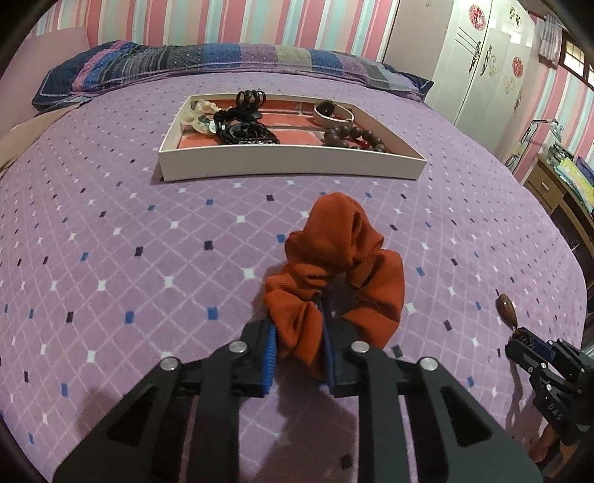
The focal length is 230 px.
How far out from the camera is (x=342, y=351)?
78 millimetres

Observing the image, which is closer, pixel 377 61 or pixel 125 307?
pixel 125 307

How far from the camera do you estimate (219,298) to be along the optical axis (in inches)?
5.09

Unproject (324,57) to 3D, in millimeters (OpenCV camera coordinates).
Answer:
(131, -909, 837)

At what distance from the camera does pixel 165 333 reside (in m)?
0.106

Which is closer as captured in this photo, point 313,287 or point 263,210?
point 313,287

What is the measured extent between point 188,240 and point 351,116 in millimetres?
349

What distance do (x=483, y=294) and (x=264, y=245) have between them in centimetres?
21.2

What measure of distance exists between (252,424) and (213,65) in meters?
1.086

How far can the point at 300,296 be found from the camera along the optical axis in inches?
4.57

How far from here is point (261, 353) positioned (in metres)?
0.078

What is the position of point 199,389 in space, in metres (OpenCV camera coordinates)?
(-0.034, 0.051, 0.062)

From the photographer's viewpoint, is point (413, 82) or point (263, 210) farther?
point (413, 82)

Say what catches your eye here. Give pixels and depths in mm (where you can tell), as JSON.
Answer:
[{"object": "wardrobe", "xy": [482, 55]}, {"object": "striped pillow", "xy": [223, 60], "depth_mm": 700}, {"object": "purple bedspread", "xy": [148, 260], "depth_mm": 135}, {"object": "desk", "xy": [556, 182]}, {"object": "wooden bead bracelet", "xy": [352, 138]}, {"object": "white jewelry tray", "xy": [289, 163], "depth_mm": 226}]

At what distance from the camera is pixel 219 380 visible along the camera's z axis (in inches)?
2.33

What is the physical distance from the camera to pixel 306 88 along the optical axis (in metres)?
0.596

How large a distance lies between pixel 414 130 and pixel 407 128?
0.079ft

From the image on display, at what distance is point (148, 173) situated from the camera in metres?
0.204
